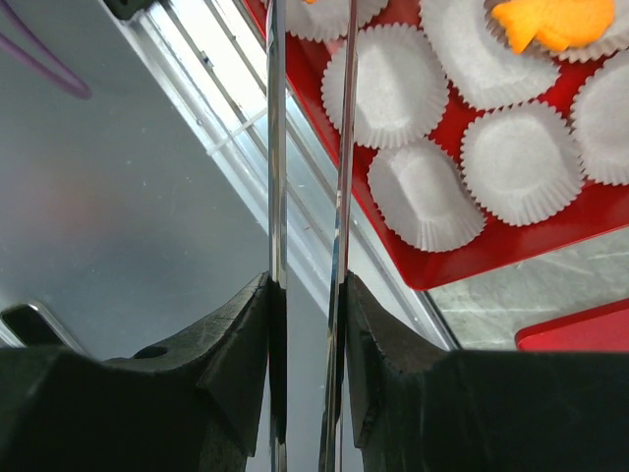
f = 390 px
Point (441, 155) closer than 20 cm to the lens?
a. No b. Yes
a
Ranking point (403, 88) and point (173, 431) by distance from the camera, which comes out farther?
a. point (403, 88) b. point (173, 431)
a
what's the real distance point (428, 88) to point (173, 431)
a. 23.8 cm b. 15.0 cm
a
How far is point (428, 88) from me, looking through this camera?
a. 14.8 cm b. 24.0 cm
b
